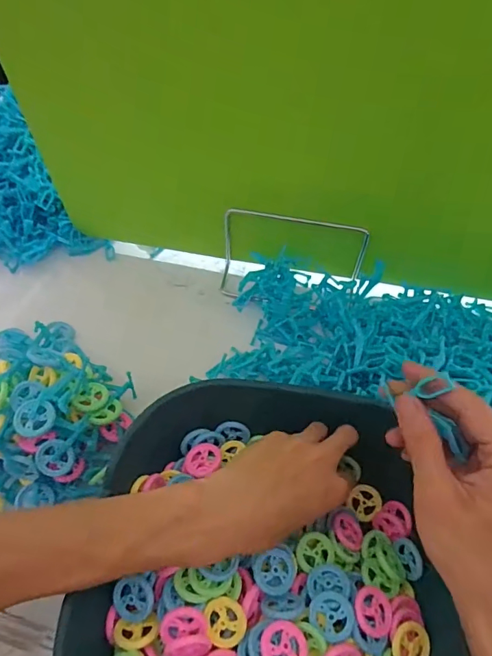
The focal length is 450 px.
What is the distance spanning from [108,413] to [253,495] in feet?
0.54

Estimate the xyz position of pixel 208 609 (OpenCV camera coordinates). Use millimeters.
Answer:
(-25, 185, 285)

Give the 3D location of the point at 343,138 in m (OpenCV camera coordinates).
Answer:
(0.193, -0.373, 0.902)

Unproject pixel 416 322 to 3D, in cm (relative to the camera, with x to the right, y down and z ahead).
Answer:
(17.0, -0.5, 44.5)

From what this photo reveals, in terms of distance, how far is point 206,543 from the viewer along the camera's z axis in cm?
26.6

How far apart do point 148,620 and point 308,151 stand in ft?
2.75

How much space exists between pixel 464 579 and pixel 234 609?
5.74 inches

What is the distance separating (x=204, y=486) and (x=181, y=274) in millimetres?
304

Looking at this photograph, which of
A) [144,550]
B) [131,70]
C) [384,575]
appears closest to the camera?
[144,550]

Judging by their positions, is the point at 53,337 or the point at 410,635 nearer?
the point at 410,635

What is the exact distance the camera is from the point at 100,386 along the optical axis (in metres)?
0.39

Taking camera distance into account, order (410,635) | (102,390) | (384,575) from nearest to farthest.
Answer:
(410,635) → (384,575) → (102,390)

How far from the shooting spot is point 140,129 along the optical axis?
0.77 m

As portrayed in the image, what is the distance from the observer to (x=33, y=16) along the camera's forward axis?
23.82 inches

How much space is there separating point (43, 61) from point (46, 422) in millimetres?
535

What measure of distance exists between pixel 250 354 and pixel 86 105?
50.0 centimetres

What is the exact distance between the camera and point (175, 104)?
2.594 ft

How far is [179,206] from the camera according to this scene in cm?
83.9

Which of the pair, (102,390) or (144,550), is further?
(102,390)

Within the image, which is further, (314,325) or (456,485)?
(314,325)

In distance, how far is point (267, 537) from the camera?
0.27 metres

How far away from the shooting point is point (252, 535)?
27.0 centimetres

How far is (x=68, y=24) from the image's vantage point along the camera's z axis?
64.3cm
